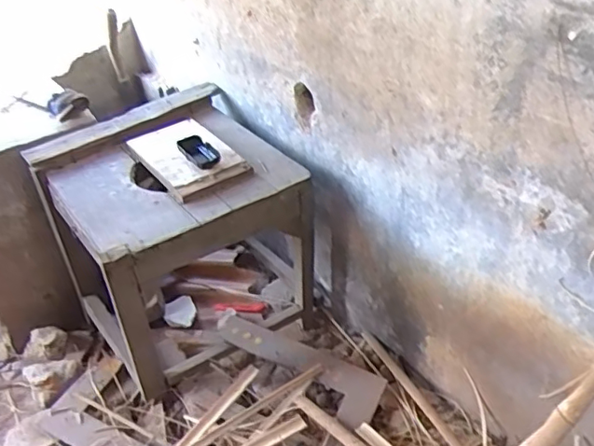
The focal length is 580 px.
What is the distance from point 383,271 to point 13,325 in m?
0.921

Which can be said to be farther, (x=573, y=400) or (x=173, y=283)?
(x=173, y=283)

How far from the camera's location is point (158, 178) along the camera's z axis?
3.725 ft

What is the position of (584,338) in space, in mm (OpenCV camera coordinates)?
(412, 165, 832)

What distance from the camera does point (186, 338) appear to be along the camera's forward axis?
4.370 feet

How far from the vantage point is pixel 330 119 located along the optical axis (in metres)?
1.092

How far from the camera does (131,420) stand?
1179 mm

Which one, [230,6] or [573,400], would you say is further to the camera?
[230,6]

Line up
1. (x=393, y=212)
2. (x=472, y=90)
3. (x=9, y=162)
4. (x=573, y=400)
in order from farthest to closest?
(x=9, y=162) → (x=393, y=212) → (x=472, y=90) → (x=573, y=400)

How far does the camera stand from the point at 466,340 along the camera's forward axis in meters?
1.037

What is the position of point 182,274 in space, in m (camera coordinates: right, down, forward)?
(-0.290, 0.131, 1.464)

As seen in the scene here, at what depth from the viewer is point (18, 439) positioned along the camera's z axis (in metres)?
1.138

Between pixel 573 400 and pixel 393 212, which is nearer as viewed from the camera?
pixel 573 400

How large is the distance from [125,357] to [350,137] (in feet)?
2.380

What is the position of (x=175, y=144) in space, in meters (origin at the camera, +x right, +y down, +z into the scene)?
(-0.239, -0.156, 1.144)

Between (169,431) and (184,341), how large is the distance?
0.224 metres

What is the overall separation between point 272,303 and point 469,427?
0.523 meters

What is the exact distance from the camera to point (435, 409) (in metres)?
1.146

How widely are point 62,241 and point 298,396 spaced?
2.000 feet

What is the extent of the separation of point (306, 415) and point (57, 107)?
827 millimetres

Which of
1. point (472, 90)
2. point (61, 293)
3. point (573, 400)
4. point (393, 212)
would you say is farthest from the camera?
point (61, 293)

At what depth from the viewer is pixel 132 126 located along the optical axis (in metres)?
1.229

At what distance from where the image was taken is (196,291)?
1.486 metres
